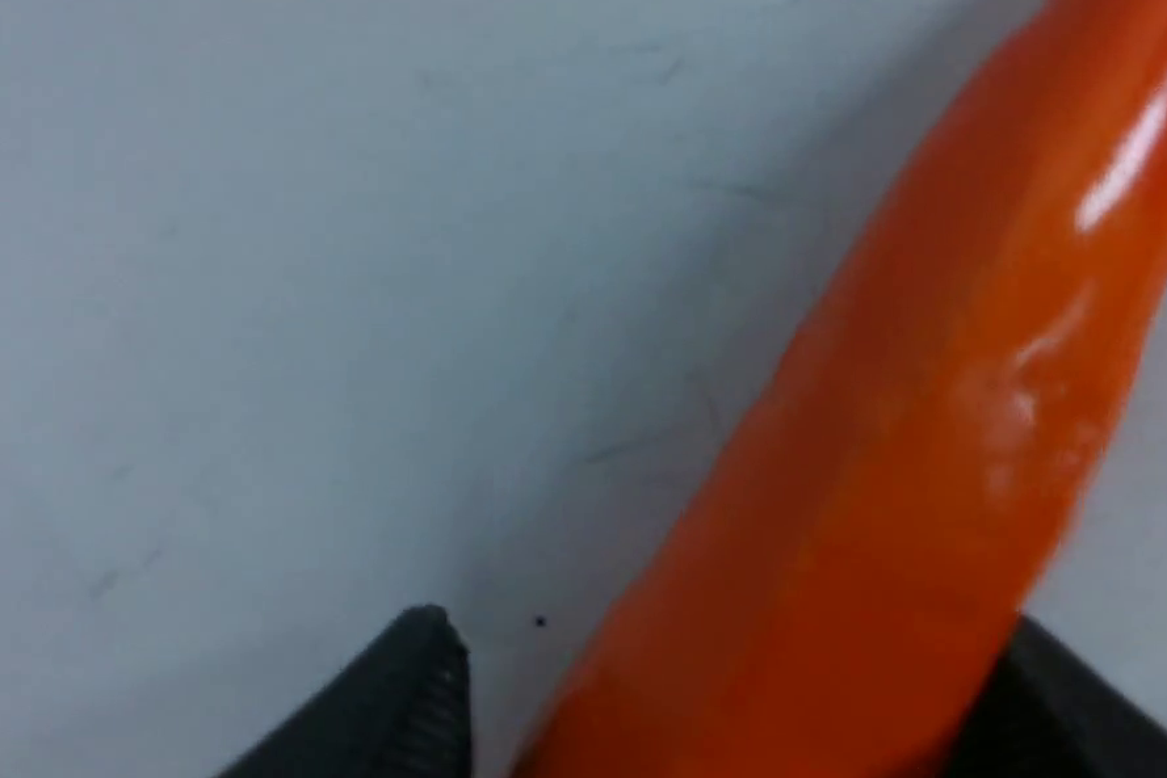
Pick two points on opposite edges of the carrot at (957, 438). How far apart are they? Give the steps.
Real size ≈ 2.5 cm
Opposite edges: (791, 342), (1074, 506)
Size in pixels = √((1074 - 791)² + (506 - 342)²) = 327 px
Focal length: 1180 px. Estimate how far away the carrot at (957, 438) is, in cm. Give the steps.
Distance = focal length · real size / size in pixels = 1180 · 2.5 / 327 = 9.0 cm
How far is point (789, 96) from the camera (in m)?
0.109
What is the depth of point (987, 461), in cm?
8.7
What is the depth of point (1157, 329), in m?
0.106
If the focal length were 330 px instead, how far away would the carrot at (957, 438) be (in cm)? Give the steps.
Distance = focal length · real size / size in pixels = 330 · 2.5 / 327 = 2.5 cm
